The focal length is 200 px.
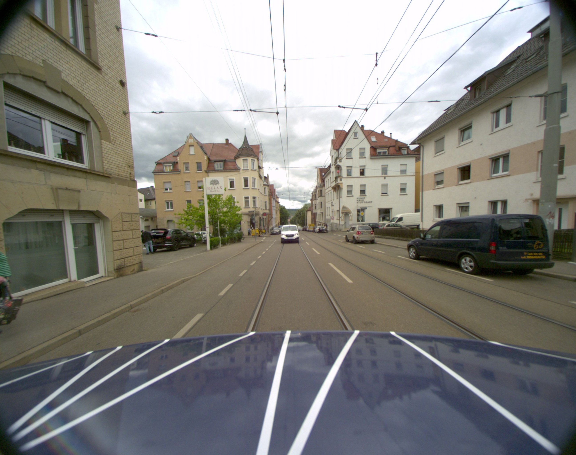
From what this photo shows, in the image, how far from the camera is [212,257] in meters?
12.1

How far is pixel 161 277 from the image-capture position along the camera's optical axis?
721 centimetres

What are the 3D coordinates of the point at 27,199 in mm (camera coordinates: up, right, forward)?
(659, -5669, 4375)

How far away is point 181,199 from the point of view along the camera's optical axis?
114 ft

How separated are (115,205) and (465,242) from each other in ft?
36.2

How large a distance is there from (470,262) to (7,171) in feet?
37.1

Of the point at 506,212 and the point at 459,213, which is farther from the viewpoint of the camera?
the point at 459,213

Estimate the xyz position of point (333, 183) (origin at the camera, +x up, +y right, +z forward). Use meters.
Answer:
(8.72, 8.40, 38.02)

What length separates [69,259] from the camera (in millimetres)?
5426

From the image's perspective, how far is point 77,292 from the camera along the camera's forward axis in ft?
17.5

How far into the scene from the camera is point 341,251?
13554 millimetres

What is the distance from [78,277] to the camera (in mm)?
5859

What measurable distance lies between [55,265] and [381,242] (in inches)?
737

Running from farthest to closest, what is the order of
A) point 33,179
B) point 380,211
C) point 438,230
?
1. point 380,211
2. point 438,230
3. point 33,179

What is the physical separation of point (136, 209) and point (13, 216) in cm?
338

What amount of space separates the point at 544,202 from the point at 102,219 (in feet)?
47.5

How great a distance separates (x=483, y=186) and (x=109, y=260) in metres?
20.6

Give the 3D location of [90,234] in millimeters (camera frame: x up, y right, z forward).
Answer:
(-146, -6169, 6286)

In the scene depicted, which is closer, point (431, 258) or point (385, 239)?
point (431, 258)

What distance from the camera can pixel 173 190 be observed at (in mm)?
36099

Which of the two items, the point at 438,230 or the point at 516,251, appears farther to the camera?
the point at 438,230

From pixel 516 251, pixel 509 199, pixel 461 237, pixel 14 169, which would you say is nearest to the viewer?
pixel 14 169

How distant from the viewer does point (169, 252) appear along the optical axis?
15289 mm
